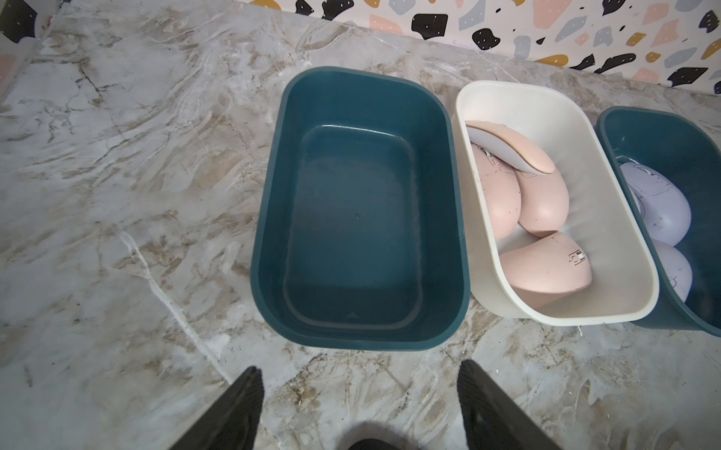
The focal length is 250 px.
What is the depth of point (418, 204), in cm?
27.9
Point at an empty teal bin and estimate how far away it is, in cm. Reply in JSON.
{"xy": [269, 218], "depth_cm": 19.4}
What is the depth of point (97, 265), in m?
0.217
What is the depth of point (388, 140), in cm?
30.4
